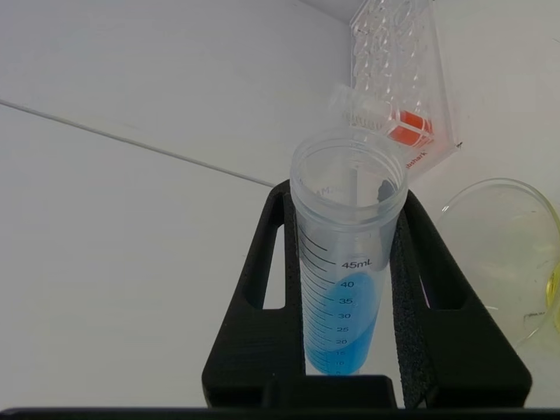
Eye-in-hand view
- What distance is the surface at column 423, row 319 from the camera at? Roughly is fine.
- That's 7 cm.
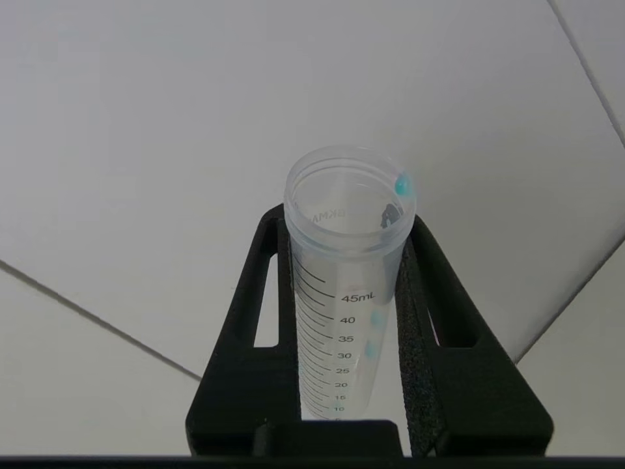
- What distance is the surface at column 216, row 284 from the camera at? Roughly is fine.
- That's 30 cm.
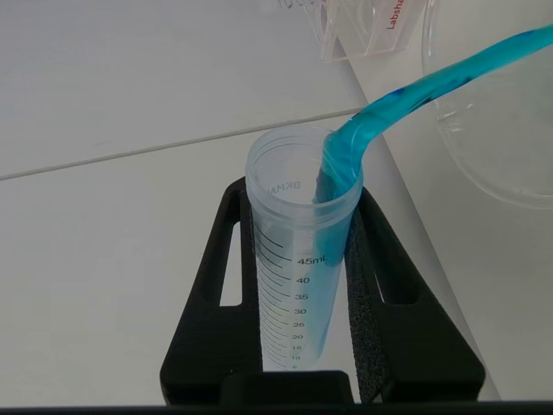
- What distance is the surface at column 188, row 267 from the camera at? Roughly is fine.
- That's 36 cm.
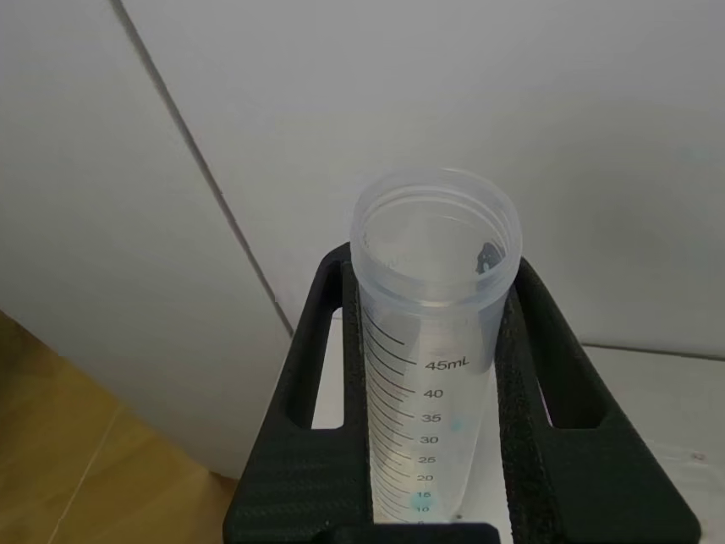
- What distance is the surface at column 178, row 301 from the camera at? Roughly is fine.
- That's 51 cm.
